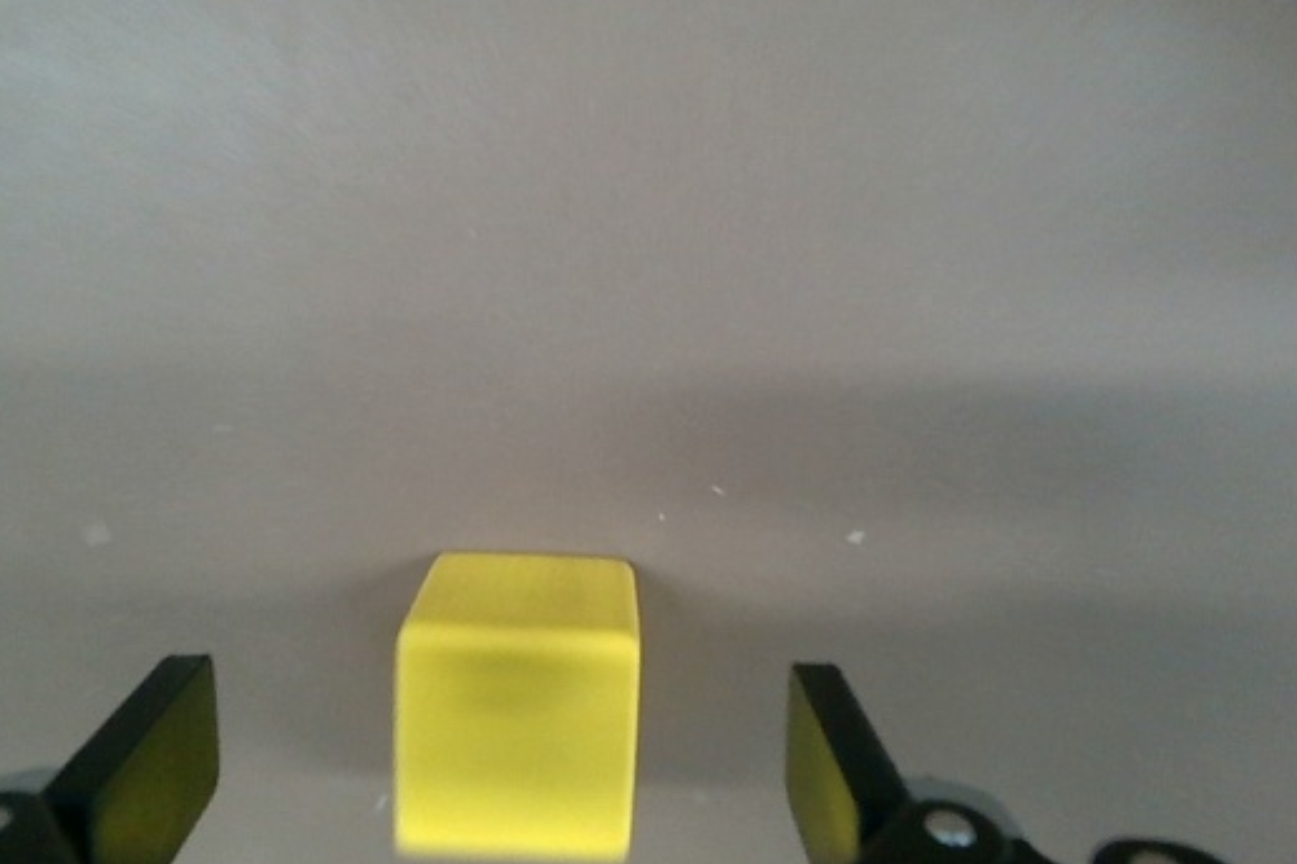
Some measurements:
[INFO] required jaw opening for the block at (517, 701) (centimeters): 5.0
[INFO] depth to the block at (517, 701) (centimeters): 19.7
